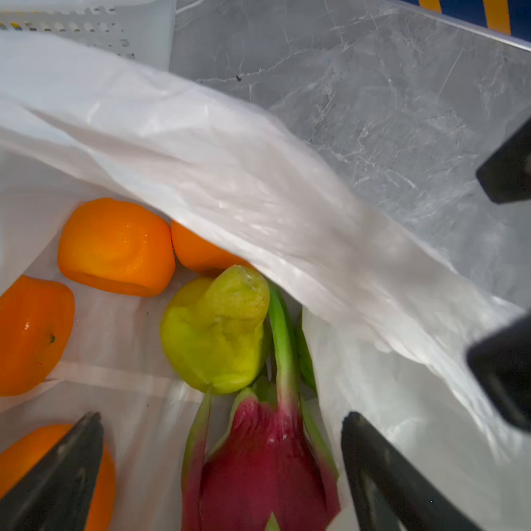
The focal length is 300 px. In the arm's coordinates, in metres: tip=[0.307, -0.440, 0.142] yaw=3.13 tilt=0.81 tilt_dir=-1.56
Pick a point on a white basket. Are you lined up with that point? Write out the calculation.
White basket: at (128, 28)
Spot straight below the gripper: (223, 404)
Gap right in the image ≈ -0.063 m
Gap up in the image ≈ 0.224 m
Image right, in the arm's axes = (cos(yaw), sin(yaw)) = (cos(3.13), sin(3.13)) = (-1.000, 0.012)
Image up, in the arm's axes = (-sin(yaw), cos(yaw)) = (-0.012, -1.000)
Move = gap right × image right + gap up × image up = -0.063 × (-1.000, 0.012) + 0.224 × (-0.012, -1.000) = (0.060, -0.225) m
New position = tip + move = (0.307, -0.440) + (0.060, -0.225) = (0.367, -0.665) m
Length of the move = √(0.060² + (-0.225)²) = 0.233 m
Lined up (within 0.02 m)? 0.233 ≥ 0.02, so no
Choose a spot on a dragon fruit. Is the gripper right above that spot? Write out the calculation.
Dragon fruit: at (263, 482)
Spot straight below the gripper: (223, 404)
Gap right in the image ≈ 0.018 m
Gap up in the image ≈ -0.026 m
Image right, in the arm's axes = (cos(yaw), sin(yaw)) = (cos(3.13), sin(3.13)) = (-1.000, 0.012)
Image up, in the arm's axes = (-sin(yaw), cos(yaw)) = (-0.012, -1.000)
Move = gap right × image right + gap up × image up = 0.018 × (-1.000, 0.012) + (-0.026) × (-0.012, -1.000) = (-0.018, 0.026) m
New position = tip + move = (0.307, -0.440) + (-0.018, 0.026) = (0.289, -0.414) m
Length of the move = √((-0.018)² + 0.026²) = 0.032 m
Lined up (within 0.02 m)? 0.032 ≥ 0.02, so no
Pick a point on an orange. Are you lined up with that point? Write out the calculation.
Orange: at (16, 351)
Spot straight below the gripper: (223, 404)
Gap right in the image ≈ -0.118 m
Gap up in the image ≈ 0.029 m
Image right, in the arm's axes = (cos(yaw), sin(yaw)) = (cos(3.13), sin(3.13)) = (-1.000, 0.012)
Image up, in the arm's axes = (-sin(yaw), cos(yaw)) = (-0.012, -1.000)
Move = gap right × image right + gap up × image up = -0.118 × (-1.000, 0.012) + 0.029 × (-0.012, -1.000) = (0.118, -0.030) m
New position = tip + move = (0.307, -0.440) + (0.118, -0.030) = (0.425, -0.470) m
Length of the move = √(0.118² + (-0.030)²) = 0.122 m
Lined up (within 0.02 m)? 0.122 ≥ 0.02, so no
